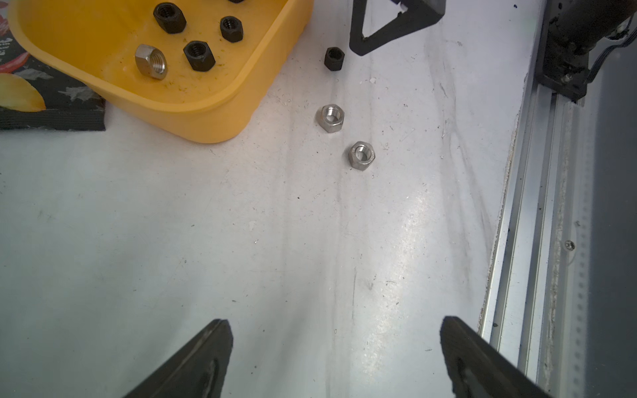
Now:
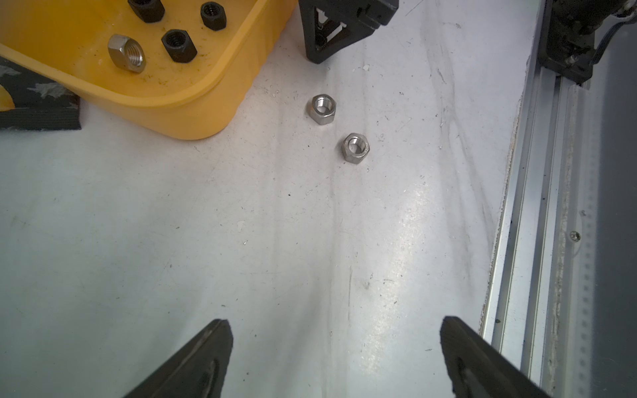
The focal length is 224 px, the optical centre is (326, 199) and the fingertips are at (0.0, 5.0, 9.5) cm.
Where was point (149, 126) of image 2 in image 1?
[169, 129]
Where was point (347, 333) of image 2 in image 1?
[350, 331]
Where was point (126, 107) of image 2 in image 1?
[149, 111]
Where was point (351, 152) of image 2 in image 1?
[358, 159]
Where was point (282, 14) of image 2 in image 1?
[297, 28]
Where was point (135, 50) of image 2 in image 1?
[158, 59]
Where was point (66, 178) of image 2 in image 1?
[91, 175]
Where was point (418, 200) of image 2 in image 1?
[420, 206]
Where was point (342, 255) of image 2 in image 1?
[347, 256]
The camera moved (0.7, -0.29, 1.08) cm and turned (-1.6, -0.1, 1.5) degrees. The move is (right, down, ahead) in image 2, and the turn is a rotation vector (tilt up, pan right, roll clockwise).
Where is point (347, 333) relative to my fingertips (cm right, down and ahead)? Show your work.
In image 1: (350, 331)
Lens distortion: small
Corrected for the turn = (350, 331) rotated by (1.6, 0.1, -1.5) degrees = (353, 322)
Disparity in y = 322 - 333 = -11 px
Pixels from centre = 322 - 199 = 123 px
Depth = (focal length × move down - pixels from centre × move ahead) / disparity = (224 × (-0.29) - 123 × 1.08) / (-11) = (-64.96 - 132.84) / (-11) = -197.8 / (-11) = 18.0 cm
Right of the camera ≈ 1.7 cm
Down from the camera ≈ 10.2 cm
Offset = (right, down, depth) - fingertips = (1.7, 10.2, 18.0) - (0.0, 5.0, 9.5) = (1.7, 5.2, 8.5) cm
Is that point where the fingertips would close? no
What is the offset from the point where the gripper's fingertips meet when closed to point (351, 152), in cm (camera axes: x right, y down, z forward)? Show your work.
In image 1: (358, 159)
Lens distortion: small
Corrected for the turn = (358, 159) rotated by (1.6, 0.1, -1.5) degrees = (357, 152)
Disparity in x = 357 - 351 = 6 px, too small to triangulate
Depth by eye ≈ 20.3 cm
Right of the camera ≈ 2.3 cm
Down from the camera ≈ -3.9 cm
Offset = (right, down, depth) - fingertips = (2.3, -3.9, 20.3) - (0.0, 5.0, 9.5) = (2.3, -8.9, 10.8) cm
Is that point where the fingertips would close? no
